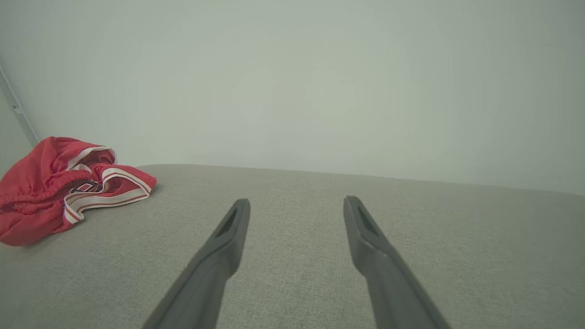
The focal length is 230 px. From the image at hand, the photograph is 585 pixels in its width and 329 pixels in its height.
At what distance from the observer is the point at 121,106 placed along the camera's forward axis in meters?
0.81

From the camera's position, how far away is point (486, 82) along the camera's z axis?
47.2 centimetres

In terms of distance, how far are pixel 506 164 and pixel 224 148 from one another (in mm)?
732

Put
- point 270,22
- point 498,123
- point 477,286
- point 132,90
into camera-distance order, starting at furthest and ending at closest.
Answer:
point 132,90 > point 270,22 > point 498,123 > point 477,286

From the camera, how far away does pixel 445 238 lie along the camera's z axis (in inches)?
10.99

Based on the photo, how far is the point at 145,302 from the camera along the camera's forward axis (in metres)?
0.23

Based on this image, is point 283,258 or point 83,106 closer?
point 283,258

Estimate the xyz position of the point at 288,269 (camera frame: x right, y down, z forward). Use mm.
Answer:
(-4, 115, 249)

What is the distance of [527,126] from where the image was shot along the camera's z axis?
1.528ft

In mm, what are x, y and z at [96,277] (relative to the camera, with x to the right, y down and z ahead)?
(-231, 133, 260)

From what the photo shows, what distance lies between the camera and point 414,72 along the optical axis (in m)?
0.51

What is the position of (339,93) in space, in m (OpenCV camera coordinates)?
(0.113, -0.171, 0.580)

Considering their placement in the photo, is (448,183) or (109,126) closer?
(448,183)

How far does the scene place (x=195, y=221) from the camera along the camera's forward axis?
341 mm

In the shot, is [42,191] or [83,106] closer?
[42,191]

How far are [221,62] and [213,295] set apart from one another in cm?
67.8

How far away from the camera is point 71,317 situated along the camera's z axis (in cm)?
21.9

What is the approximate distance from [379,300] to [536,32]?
24.26 inches

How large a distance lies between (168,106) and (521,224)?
0.88 m

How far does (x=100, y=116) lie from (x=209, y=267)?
105.2 cm

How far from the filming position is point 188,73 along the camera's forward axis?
68.8 cm

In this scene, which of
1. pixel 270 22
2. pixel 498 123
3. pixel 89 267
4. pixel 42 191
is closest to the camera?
pixel 89 267

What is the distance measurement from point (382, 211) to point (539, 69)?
430mm
